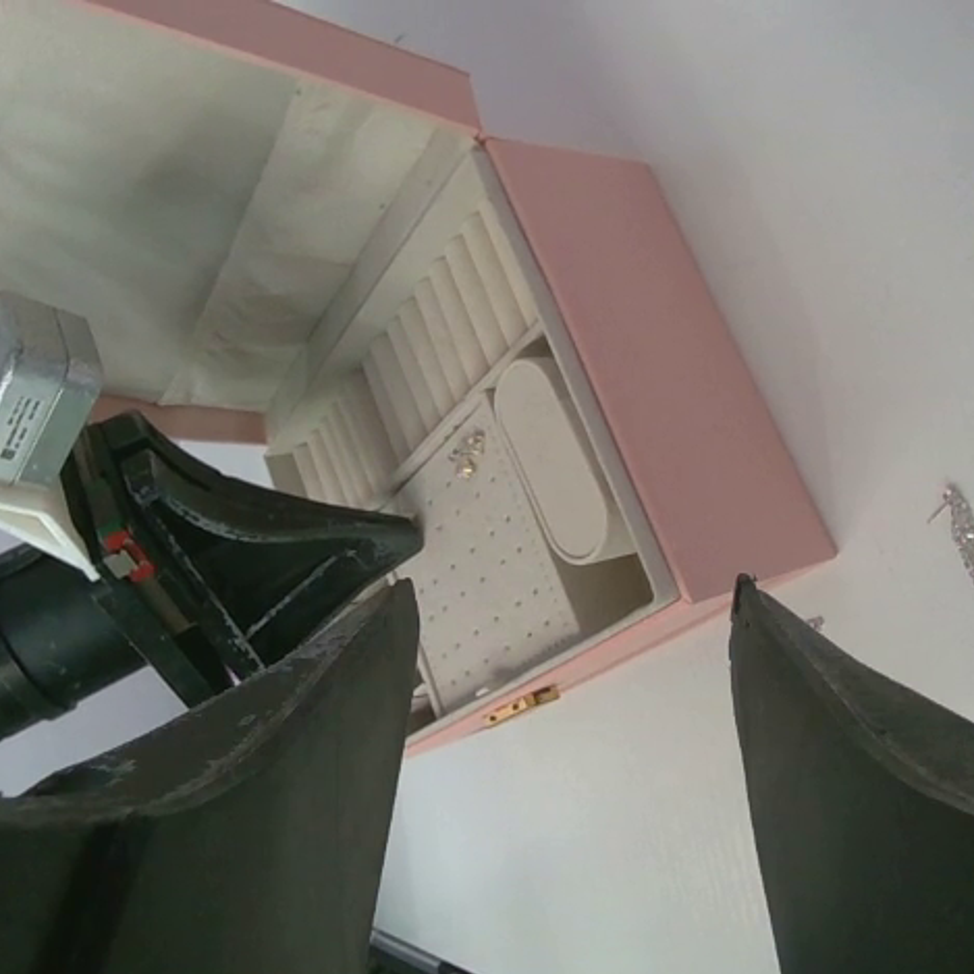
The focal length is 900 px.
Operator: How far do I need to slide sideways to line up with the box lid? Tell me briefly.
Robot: Something like 5.7 inches to the left.
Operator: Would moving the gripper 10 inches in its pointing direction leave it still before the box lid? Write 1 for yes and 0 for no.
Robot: 0
